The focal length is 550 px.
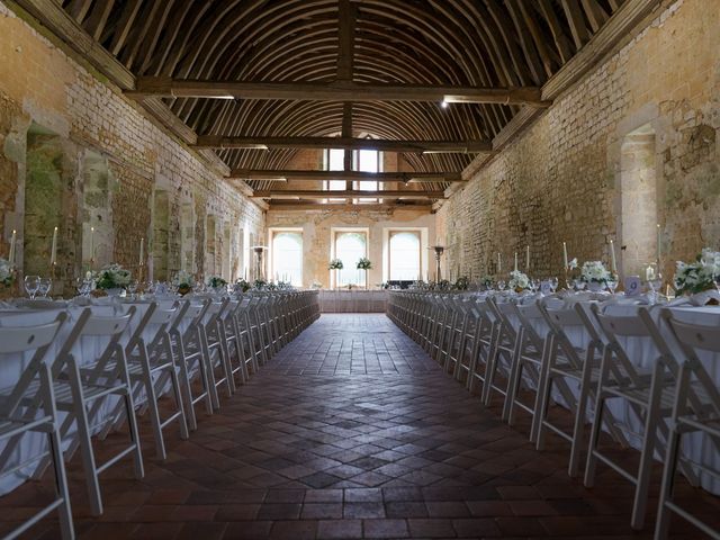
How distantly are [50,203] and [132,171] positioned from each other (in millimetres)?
2088

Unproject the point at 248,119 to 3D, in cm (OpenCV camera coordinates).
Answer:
(-264, -355, 1302)

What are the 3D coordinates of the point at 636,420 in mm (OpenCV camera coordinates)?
(1410, 767, 2814)

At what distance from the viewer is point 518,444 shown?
112 inches

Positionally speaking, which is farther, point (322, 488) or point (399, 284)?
point (399, 284)

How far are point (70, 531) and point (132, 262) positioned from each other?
738cm

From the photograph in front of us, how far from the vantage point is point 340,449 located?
109 inches

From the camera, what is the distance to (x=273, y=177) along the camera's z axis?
13.7 m

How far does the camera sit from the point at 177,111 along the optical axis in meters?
9.78

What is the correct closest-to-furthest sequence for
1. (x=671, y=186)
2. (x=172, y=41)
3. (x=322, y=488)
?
(x=322, y=488) < (x=671, y=186) < (x=172, y=41)

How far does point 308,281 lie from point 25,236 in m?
14.4

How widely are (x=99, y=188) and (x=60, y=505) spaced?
6571 mm

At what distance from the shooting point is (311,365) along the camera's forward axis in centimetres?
564

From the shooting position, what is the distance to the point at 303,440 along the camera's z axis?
2922 millimetres

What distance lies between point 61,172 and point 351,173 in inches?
334

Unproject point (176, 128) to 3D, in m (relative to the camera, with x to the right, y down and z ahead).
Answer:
(-3.27, -2.51, 9.80)

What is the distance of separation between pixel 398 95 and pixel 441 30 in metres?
2.64

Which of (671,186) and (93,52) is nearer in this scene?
(671,186)

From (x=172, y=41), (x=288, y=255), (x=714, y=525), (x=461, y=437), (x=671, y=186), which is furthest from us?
(x=288, y=255)

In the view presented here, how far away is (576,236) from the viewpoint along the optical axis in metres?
7.69

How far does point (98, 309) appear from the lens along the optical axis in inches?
127

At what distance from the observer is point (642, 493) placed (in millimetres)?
1867

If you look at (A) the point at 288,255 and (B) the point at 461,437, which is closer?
(B) the point at 461,437
